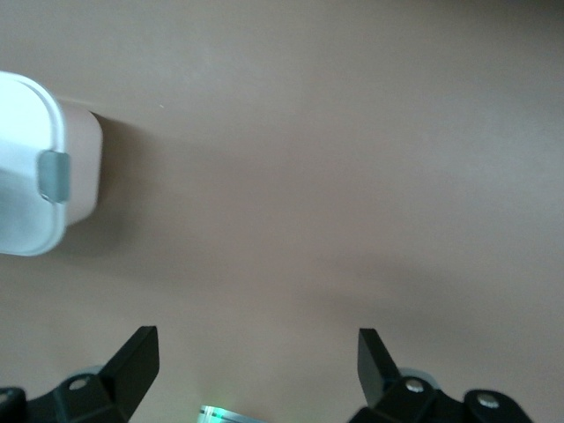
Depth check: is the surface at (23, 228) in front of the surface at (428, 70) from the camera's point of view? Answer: yes
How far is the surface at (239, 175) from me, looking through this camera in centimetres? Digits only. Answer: 58.2
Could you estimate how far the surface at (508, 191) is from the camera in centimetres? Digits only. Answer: 56.0
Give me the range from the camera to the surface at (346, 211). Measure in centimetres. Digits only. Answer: 58.2
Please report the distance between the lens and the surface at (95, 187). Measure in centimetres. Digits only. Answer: 57.8
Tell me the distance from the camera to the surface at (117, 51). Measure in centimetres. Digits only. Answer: 55.6
